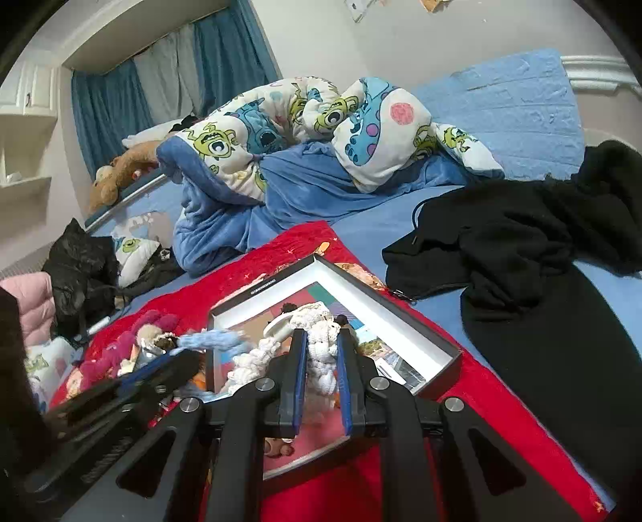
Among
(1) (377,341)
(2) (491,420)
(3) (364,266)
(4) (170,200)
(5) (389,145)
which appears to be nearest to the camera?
(2) (491,420)

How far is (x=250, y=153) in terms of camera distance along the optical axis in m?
0.806

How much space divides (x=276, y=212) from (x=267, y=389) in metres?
0.760

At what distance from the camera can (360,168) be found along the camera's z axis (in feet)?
2.362

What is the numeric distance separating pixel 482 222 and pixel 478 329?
0.470ft

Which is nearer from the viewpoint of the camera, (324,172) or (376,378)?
(376,378)

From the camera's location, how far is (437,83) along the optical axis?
0.642m

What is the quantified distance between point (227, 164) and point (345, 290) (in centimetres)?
63.7

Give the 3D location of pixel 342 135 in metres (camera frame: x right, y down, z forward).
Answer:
(0.074, -0.457, 0.735)

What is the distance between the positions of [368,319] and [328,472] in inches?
6.75

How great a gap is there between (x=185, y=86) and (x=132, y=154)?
87.2 centimetres

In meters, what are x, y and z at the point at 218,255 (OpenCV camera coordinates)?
(-0.350, -0.054, 0.798)

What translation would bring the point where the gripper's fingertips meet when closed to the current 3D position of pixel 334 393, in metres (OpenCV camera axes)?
(0.006, 0.023, -0.019)

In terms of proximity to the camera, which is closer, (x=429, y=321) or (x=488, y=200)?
(x=429, y=321)

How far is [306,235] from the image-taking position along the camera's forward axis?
63.9 centimetres

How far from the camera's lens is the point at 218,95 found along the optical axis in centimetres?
141.1

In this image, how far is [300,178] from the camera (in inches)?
31.59

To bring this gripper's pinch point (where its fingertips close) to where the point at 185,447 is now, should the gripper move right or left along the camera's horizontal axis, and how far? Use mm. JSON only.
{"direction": "left", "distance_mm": 37}

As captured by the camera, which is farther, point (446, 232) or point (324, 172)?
point (324, 172)

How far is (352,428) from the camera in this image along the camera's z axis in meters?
0.063

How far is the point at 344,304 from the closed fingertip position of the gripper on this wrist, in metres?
0.193

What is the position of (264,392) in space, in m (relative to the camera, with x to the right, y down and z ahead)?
(-0.018, 0.040, 0.073)

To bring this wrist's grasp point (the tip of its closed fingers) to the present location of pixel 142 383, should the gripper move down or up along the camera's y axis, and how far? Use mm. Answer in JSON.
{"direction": "down", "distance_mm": 23}

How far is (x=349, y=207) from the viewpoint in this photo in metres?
0.772

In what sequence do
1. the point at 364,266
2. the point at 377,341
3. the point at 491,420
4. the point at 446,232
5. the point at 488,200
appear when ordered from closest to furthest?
the point at 491,420 < the point at 377,341 < the point at 488,200 < the point at 446,232 < the point at 364,266

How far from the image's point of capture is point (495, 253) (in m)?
0.211

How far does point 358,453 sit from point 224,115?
1034 millimetres
